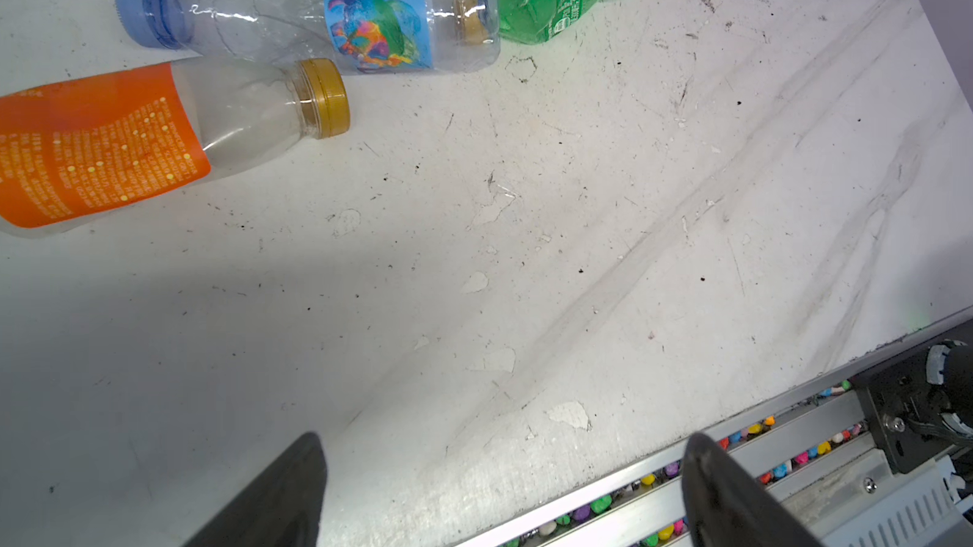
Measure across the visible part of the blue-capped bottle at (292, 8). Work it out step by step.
Actual size ≈ 19.3 cm
Endpoints: (118, 11), (496, 5)
Apparent size = sqrt((496 - 118)^2 + (11 - 5)^2) = 378 px
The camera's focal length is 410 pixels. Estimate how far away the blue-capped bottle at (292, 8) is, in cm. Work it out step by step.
Depth = focal length * actual size / apparent size = 410 * 19.3 / 378 = 20.9 cm
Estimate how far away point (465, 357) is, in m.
0.247
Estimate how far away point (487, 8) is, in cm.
21.5
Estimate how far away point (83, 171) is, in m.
0.171
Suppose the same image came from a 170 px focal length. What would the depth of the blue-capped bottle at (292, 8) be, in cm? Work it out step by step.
Depth = focal length * actual size / apparent size = 170 * 19.3 / 378 = 8.7 cm
